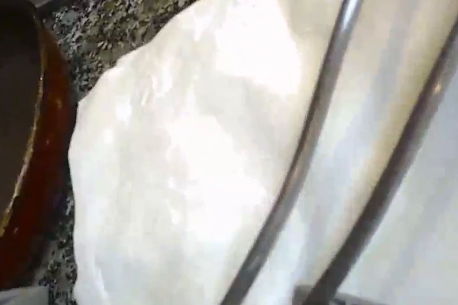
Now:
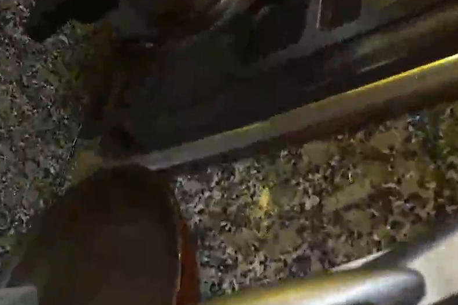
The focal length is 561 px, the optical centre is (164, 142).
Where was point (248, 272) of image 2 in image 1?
hidden
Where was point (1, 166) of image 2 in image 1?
out of view
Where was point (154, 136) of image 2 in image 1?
out of view
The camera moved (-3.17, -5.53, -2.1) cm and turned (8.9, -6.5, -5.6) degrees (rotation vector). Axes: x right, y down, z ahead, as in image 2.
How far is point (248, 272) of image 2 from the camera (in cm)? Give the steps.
Match in image 1: hidden, so can't triangulate
Estimated depth ≈ 29.6 cm
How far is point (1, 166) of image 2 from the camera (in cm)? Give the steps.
Match in image 1: out of view, so can't triangulate
Estimated depth ≈ 49.6 cm
